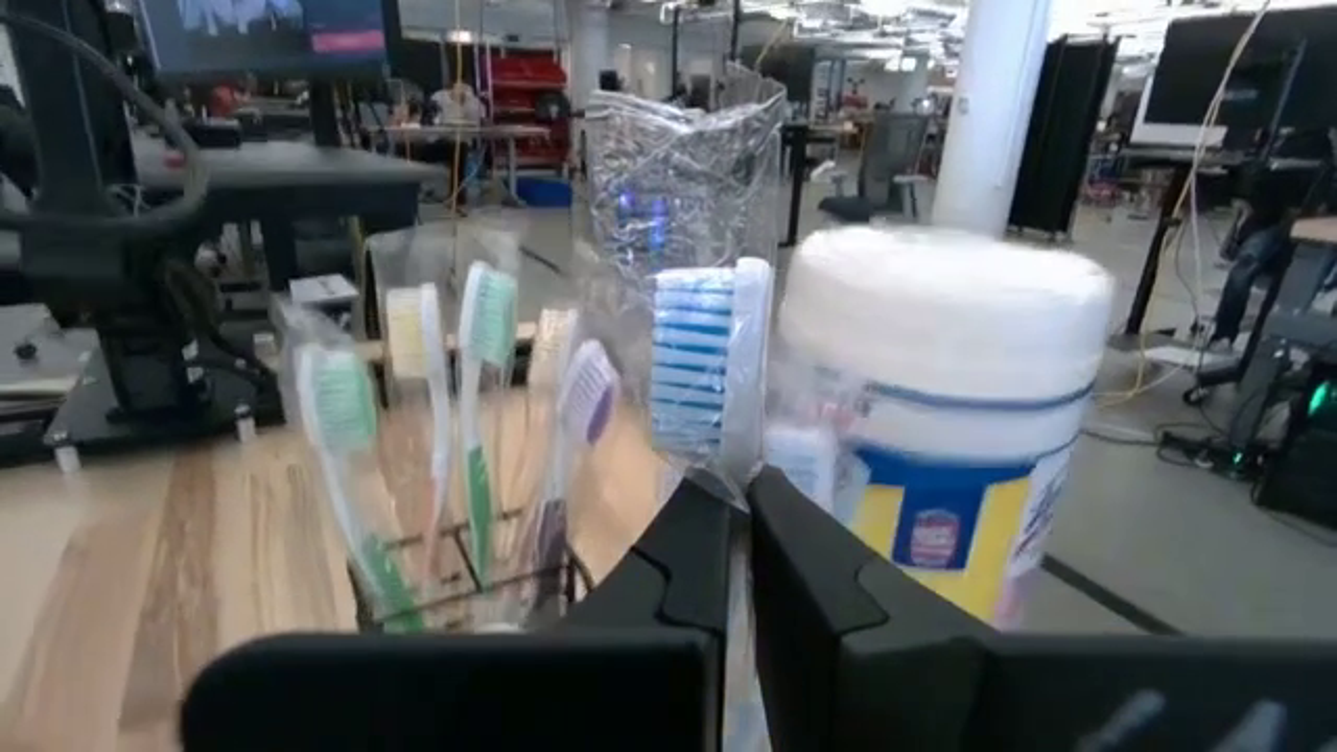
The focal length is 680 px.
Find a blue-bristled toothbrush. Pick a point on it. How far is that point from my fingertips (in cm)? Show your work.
Where the fingertips would meet: at (734, 494), depth ≈ 10.9 cm
Blue-bristled toothbrush: at (713, 301), depth ≈ 9.0 cm
Ahead = object depth - fingertip depth = 9.0 - 10.9 = -1.9 cm
Right of the fingertips ≈ -0.5 cm
Down from the fingertips ≈ -2.9 cm
Distance = √(ahead² + right² + down²) = √((-1.9)² + (-0.5)² + (-2.9)²) = 3.5 cm
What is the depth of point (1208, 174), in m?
2.847
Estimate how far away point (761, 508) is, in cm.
8.8
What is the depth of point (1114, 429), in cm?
264.9
